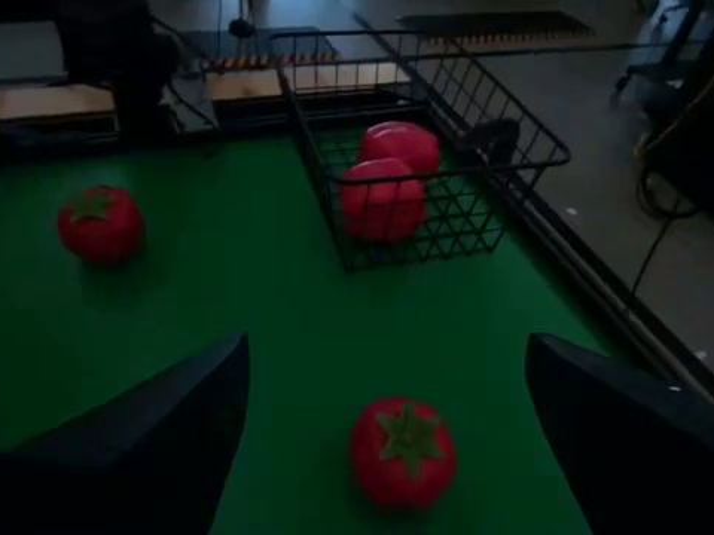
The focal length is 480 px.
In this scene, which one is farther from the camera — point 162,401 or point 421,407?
point 421,407

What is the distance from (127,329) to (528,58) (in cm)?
341.8

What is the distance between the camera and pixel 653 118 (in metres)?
2.558

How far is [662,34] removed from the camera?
137.88 inches

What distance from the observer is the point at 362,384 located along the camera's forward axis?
380 millimetres

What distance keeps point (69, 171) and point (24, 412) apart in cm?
29.7

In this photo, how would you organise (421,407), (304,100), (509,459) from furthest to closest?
(304,100)
(509,459)
(421,407)

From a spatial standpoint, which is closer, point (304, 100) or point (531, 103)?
point (304, 100)

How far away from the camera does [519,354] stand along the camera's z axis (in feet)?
1.366

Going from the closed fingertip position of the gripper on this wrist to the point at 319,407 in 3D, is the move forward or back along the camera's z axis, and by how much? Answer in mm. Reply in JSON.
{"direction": "forward", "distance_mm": 253}

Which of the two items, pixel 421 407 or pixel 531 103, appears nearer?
pixel 421 407

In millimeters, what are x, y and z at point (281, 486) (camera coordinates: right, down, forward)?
(-50, 146, 319)

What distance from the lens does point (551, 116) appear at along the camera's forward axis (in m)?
2.660

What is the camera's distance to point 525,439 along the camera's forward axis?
0.362m

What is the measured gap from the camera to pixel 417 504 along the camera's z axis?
0.280 meters

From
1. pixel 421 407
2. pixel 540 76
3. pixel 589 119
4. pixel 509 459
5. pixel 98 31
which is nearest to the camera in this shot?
pixel 421 407

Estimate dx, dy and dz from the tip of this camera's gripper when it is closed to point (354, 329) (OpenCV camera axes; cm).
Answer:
(-1.0, 3.4, 30.8)

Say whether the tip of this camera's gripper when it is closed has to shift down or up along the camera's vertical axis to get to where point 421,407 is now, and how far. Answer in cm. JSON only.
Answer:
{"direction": "down", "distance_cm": 6.9}

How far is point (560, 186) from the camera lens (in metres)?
2.189

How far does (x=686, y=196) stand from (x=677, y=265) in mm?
512

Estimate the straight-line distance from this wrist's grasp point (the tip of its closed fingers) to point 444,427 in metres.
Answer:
0.212

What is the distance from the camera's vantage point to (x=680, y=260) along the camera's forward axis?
1917mm

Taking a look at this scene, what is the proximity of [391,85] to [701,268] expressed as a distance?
177.1 cm

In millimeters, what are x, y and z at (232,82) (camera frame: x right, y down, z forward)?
(-180, -268, 696)

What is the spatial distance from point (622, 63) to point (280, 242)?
366.1 cm

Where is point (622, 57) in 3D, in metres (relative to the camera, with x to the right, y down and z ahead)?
(1.844, -1.463, 3.383)

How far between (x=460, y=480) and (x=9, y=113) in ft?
2.147
